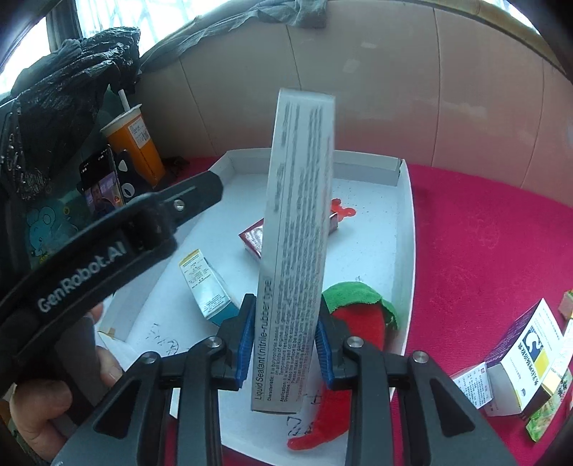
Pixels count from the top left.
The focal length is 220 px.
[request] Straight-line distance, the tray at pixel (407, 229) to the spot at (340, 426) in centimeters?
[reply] ~16.2 cm.
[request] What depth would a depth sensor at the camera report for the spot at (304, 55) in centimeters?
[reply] ~21.5 cm.
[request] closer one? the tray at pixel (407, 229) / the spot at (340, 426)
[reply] The spot at (340, 426).
